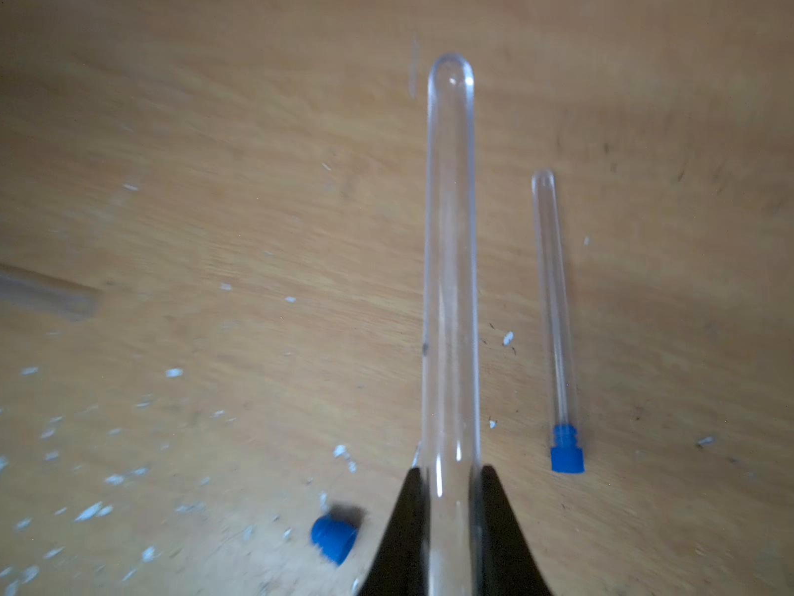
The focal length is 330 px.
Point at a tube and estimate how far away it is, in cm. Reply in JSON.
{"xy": [556, 330], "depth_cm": 18.5}
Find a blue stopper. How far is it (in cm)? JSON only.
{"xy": [566, 454], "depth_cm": 16.2}
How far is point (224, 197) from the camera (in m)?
0.24
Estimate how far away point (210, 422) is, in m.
0.20
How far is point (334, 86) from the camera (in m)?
0.25
